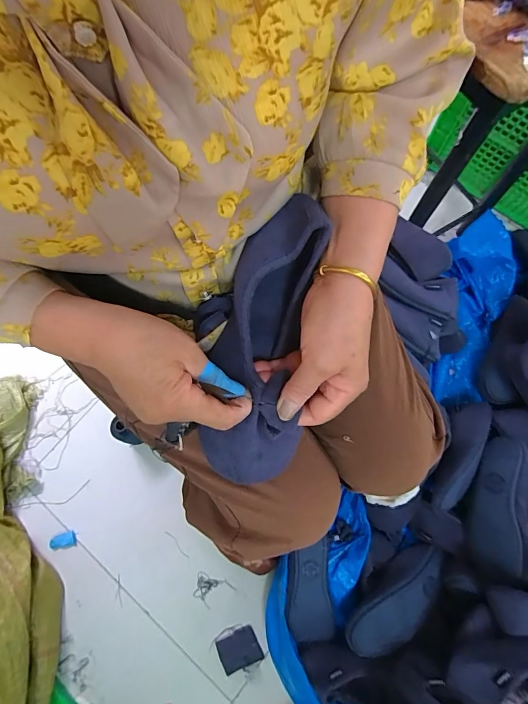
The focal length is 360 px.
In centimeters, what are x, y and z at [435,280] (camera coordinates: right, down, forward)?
(29.9, -12.5, 63.0)

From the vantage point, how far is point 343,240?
28.1 cm

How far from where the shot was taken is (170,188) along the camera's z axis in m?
0.212

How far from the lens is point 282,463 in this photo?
0.312 meters

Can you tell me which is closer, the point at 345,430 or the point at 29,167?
the point at 29,167

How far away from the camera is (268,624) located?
2.225ft

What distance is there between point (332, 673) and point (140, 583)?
393 mm

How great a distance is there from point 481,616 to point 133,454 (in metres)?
0.709

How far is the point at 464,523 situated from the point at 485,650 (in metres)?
0.188

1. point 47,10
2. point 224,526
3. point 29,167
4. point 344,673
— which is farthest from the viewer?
point 344,673

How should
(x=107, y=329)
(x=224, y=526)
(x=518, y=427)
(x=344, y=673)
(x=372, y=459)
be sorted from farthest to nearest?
(x=518, y=427)
(x=344, y=673)
(x=224, y=526)
(x=372, y=459)
(x=107, y=329)

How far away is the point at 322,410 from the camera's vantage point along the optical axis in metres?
0.294

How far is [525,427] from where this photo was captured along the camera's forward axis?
71.1 centimetres

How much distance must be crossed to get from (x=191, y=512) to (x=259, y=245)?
30.4 centimetres

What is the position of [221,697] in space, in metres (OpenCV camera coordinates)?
(-0.080, 0.650, 0.679)

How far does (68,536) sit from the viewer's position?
751mm

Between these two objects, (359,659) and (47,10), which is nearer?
(47,10)

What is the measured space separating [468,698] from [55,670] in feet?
2.362

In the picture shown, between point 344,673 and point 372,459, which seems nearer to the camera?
point 372,459

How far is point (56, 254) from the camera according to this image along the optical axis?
23.1 cm

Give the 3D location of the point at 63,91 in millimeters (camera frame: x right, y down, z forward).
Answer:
(-92, -120, 166)

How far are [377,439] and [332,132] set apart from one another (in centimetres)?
26.0

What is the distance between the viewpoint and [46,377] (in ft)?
2.775
